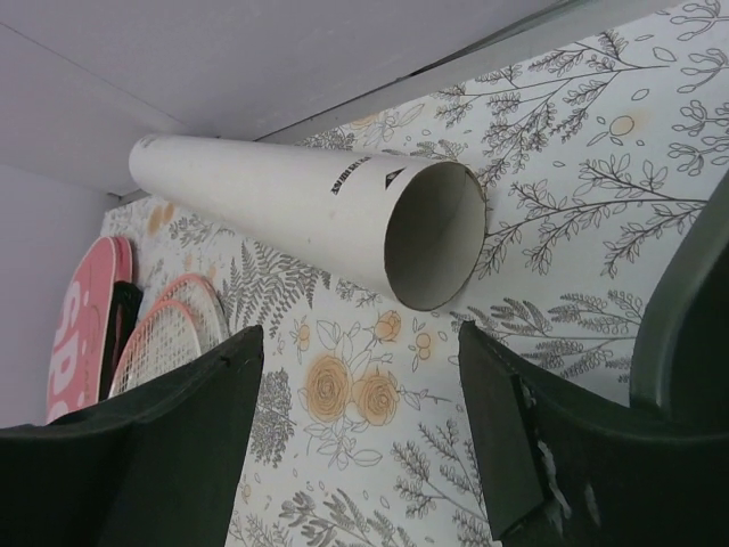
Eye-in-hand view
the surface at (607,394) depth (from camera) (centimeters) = 16.5
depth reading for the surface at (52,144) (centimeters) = 55.7
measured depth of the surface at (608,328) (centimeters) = 17.0
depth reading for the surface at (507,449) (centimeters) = 9.9
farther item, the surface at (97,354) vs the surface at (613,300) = surface at (97,354)
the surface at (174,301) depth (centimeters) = 43.4
